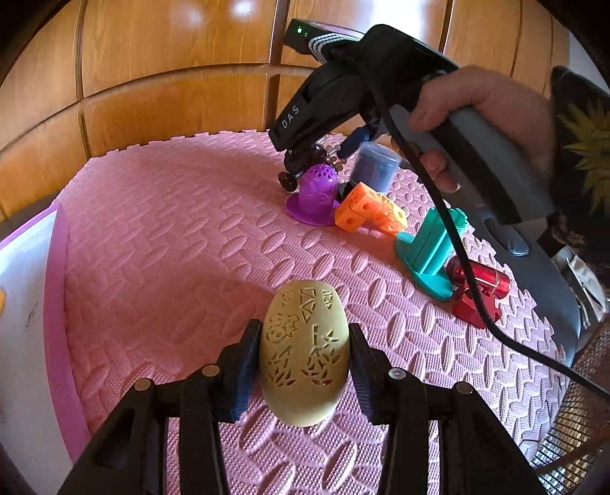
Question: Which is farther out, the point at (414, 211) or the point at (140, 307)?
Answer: The point at (414, 211)

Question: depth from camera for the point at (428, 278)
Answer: Approximately 16.8 centimeters

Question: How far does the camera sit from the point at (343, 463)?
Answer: Approximately 8.1 centimeters

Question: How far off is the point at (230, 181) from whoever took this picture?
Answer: Approximately 23.7 centimeters

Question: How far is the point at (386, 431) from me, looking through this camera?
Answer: Approximately 9.4 centimeters

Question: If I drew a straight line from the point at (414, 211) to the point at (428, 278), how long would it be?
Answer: Approximately 12.2 centimeters

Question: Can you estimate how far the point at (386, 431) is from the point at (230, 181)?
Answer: Approximately 25.9 centimeters

